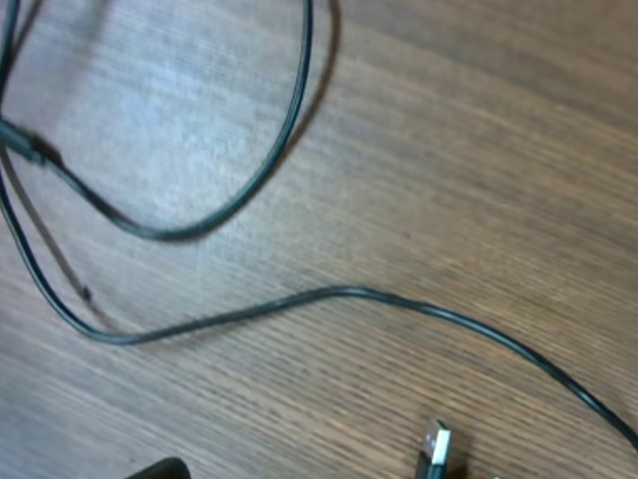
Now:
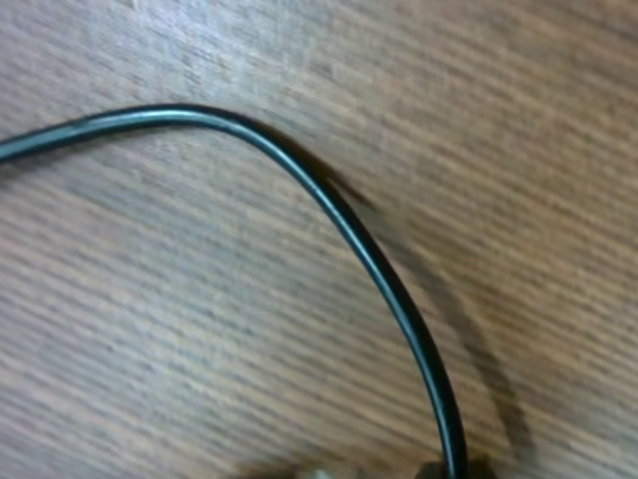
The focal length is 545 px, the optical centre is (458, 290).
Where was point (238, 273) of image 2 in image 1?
[360, 322]
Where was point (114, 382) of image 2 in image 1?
[286, 382]
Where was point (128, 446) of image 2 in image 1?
[286, 419]
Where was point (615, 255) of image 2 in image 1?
[528, 308]
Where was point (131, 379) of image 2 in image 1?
[296, 379]
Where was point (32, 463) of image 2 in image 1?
[227, 433]
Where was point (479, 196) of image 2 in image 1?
[470, 285]
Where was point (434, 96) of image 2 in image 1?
[452, 245]
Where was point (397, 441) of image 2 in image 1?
[432, 404]
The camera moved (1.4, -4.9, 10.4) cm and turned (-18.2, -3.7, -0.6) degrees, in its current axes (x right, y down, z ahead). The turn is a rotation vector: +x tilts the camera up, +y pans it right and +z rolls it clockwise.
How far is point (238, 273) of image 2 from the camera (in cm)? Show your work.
Match in image 1: (360, 322)
Lens distortion: small
Corrected for the turn = (360, 322) rotated by (18.2, 3.7, 0.6) degrees = (394, 145)
Parallax in x = 394 - 238 = 156 px
Pixels from centre = 394 - 458 = -64 px
Depth = (focal length * move right - pixels from centre * move ahead) / parallax = (545 * 1.4 - (-64) * 10.4) / 156 = (763 - (-665.6)) / 156 = 1428.6 / 156 = 9.2 cm
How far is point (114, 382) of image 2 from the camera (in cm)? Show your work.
Match in image 1: (286, 382)
Lens distortion: small
Corrected for the turn = (286, 382) rotated by (18.2, 3.7, 0.6) degrees = (325, 206)
Parallax in x = 325 - 114 = 211 px
Pixels from centre = 325 - 458 = -133 px
Depth = (focal length * move right - pixels from centre * move ahead) / parallax = (545 * 1.4 - (-133) * 10.4) / 211 = (763 - (-1383.2)) / 211 = 2146.2 / 211 = 10.2 cm
